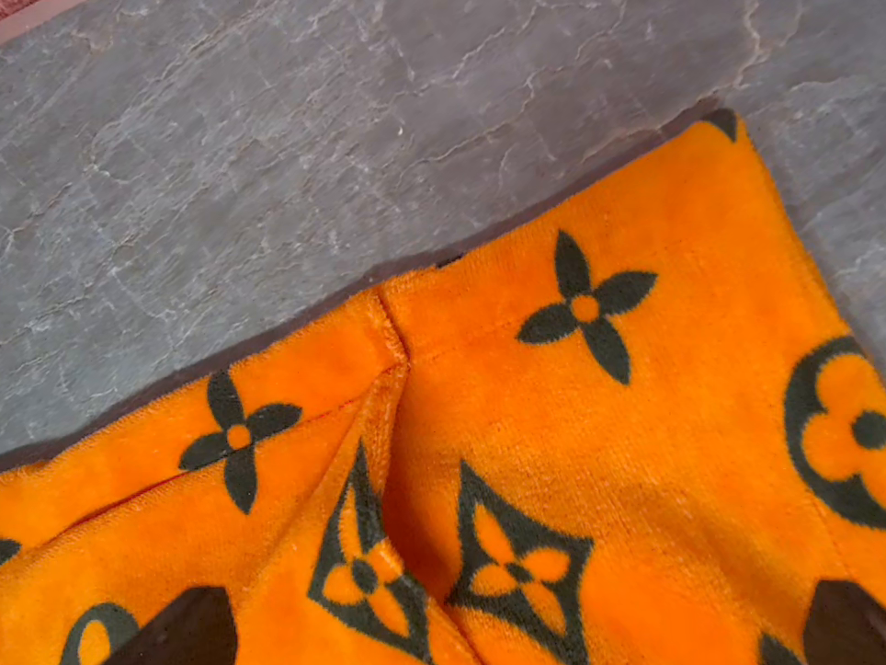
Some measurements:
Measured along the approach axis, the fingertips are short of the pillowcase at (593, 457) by 11 centimeters.
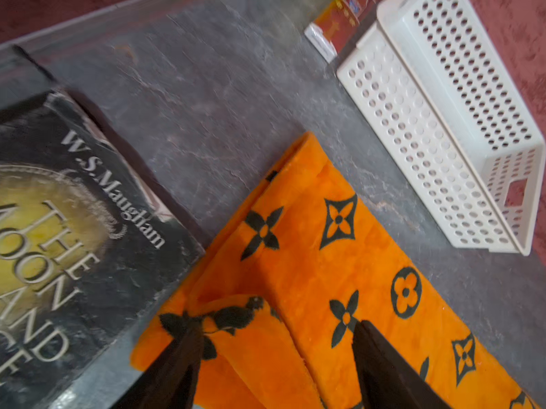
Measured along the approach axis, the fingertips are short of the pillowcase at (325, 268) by 12 centimeters.
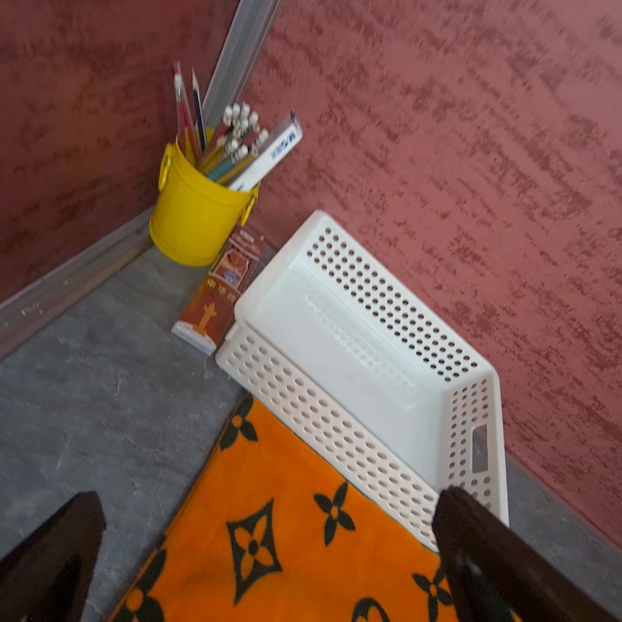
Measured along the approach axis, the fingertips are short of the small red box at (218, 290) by 31 centimeters.
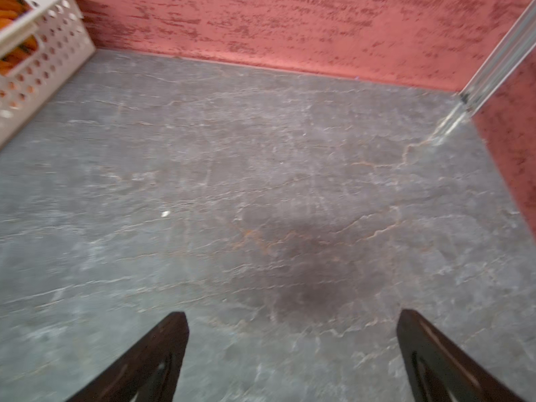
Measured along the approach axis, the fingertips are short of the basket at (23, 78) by 24 centimeters.
